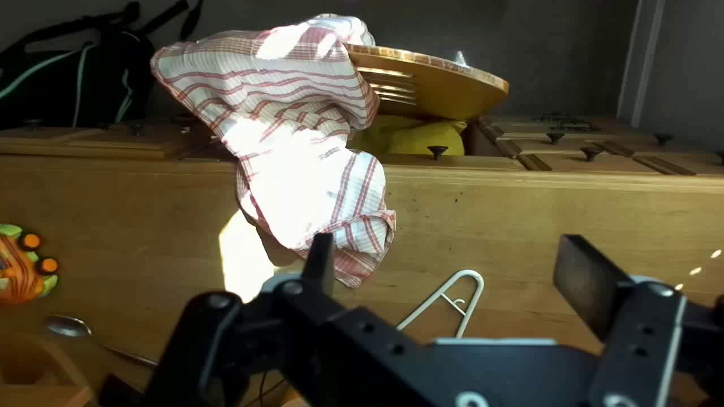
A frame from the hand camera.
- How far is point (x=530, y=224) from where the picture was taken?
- ~537 mm
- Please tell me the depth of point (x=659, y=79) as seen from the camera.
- ~962 mm
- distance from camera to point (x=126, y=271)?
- ~633 mm
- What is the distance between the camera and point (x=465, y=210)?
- ~540 mm
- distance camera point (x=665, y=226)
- ~519 mm
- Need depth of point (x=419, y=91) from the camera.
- ~588 mm
